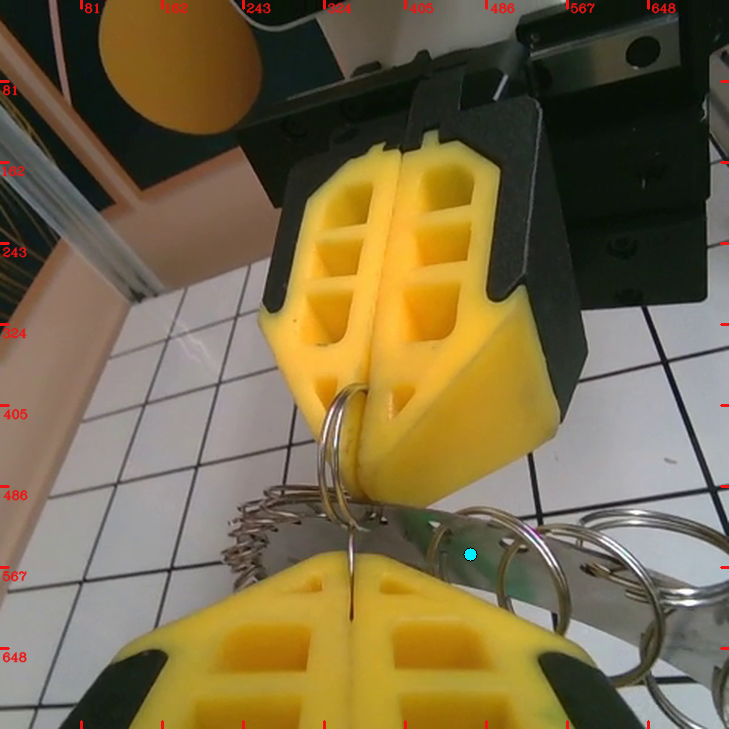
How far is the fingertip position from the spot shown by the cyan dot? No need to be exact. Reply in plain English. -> The gap is 25 mm.
